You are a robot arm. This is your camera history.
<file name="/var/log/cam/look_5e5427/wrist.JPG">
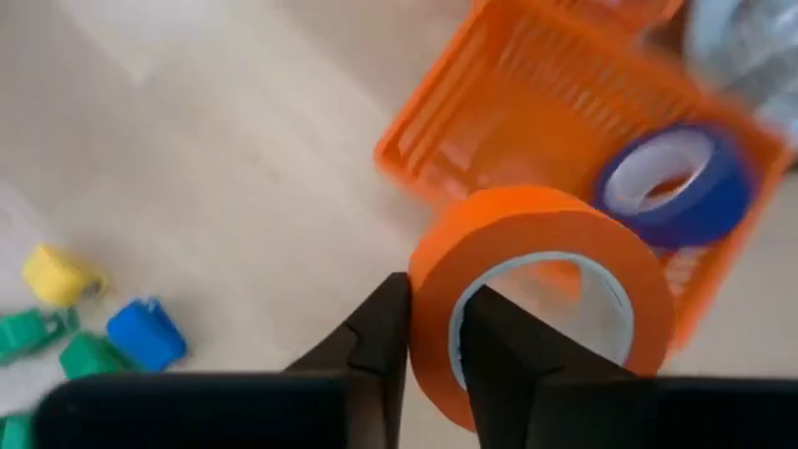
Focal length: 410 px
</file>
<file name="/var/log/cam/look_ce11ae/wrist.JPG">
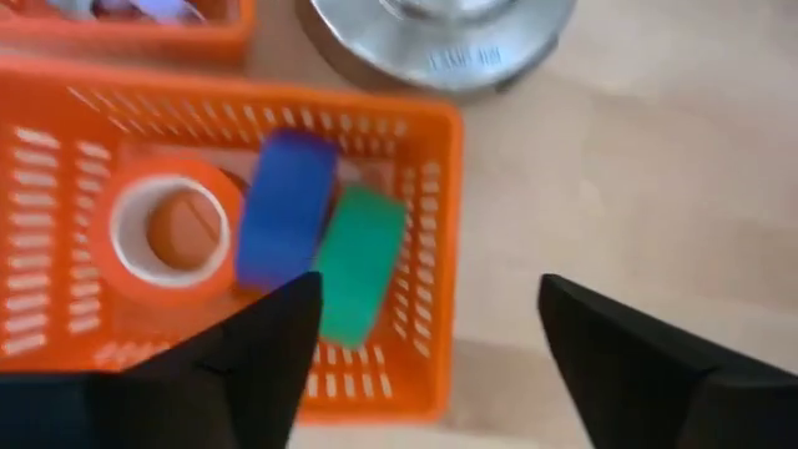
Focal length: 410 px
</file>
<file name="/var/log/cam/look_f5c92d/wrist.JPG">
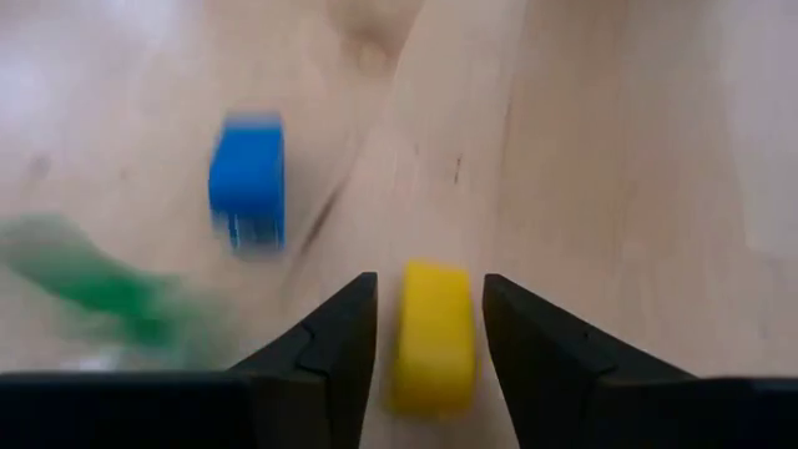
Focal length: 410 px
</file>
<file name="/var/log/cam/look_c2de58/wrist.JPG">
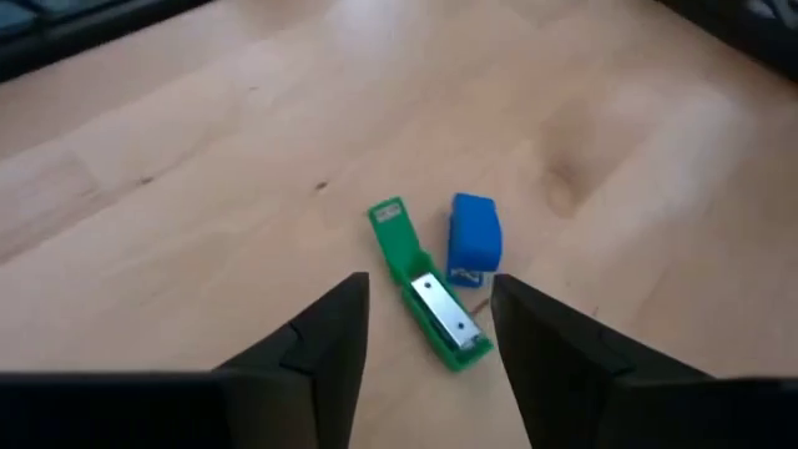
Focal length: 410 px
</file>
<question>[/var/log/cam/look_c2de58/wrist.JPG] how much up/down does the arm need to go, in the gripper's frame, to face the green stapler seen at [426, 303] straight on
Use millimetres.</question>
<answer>A correction of 27 millimetres down.</answer>
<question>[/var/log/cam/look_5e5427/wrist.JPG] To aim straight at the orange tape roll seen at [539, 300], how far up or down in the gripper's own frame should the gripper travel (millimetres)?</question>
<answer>Just 62 millimetres down.</answer>
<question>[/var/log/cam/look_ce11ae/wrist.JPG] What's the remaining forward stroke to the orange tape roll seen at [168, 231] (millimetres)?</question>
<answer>72 millimetres in the pointing direction.</answer>
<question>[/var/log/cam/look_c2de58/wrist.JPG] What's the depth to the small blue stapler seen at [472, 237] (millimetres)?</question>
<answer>The camera is 159 millimetres from the small blue stapler seen at [472, 237].</answer>
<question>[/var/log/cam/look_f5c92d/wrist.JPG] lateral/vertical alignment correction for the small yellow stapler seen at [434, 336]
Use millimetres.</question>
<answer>Move the gripper 2 millimetres to the left and 1 millimetre down.</answer>
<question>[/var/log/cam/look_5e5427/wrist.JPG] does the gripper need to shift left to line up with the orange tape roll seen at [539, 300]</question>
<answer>nope</answer>
